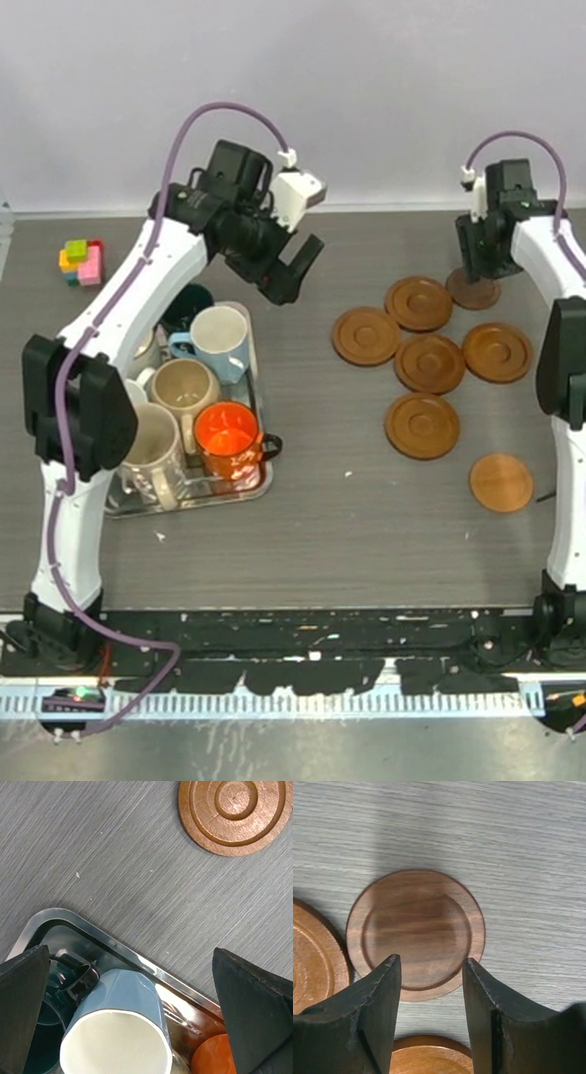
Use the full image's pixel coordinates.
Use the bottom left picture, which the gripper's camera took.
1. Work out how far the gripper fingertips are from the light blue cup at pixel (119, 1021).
About 3.6 in.
